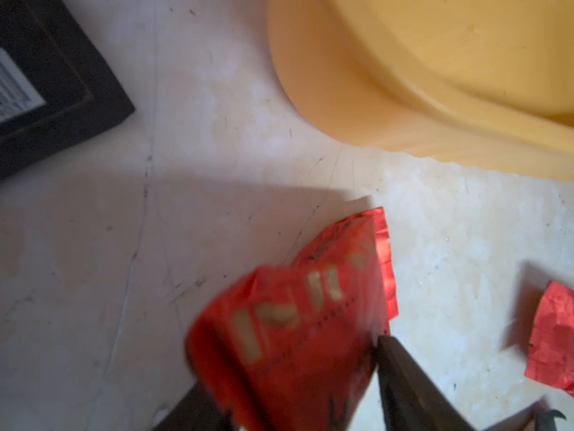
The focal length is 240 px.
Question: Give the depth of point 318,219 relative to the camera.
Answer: 10.8 centimeters

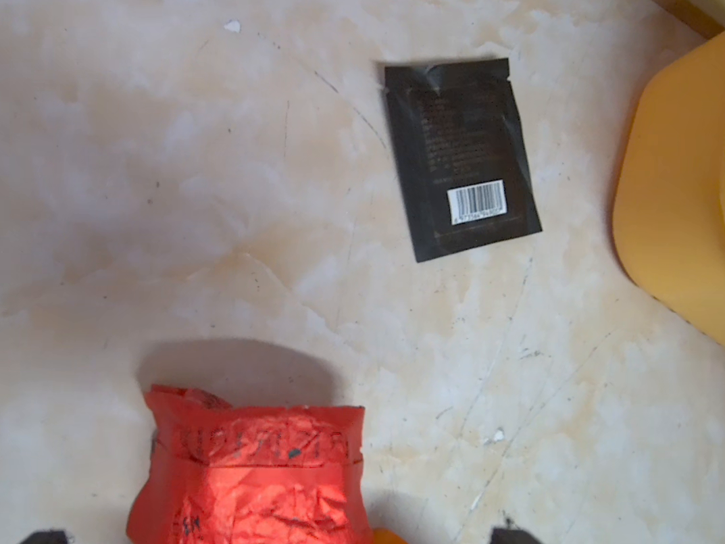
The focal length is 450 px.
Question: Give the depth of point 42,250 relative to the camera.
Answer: 14.9 centimeters

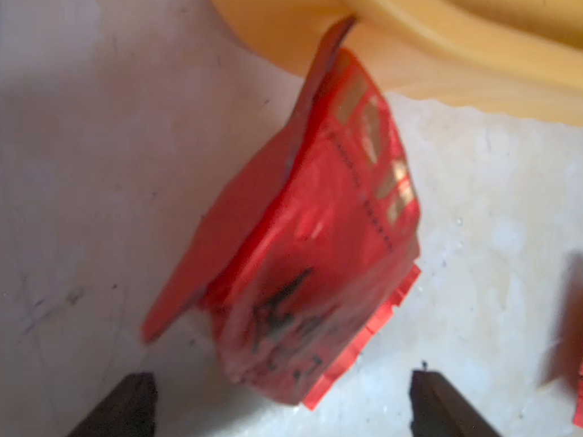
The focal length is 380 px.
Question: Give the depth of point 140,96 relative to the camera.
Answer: 9.4 centimeters

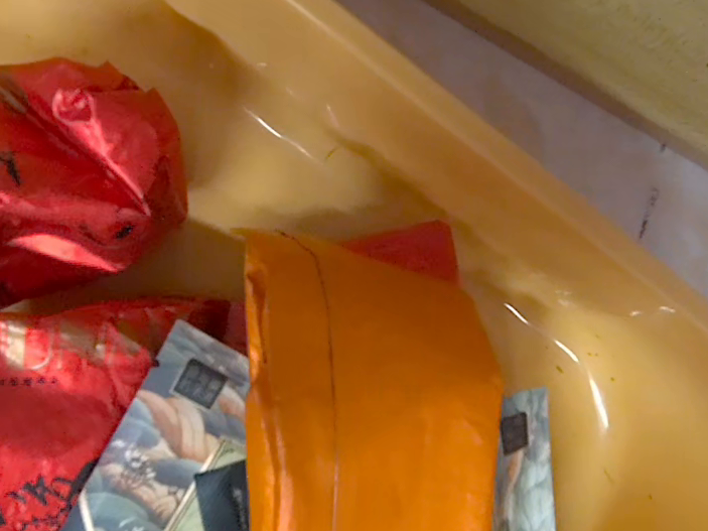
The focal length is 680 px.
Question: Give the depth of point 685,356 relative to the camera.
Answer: 16.2 centimeters

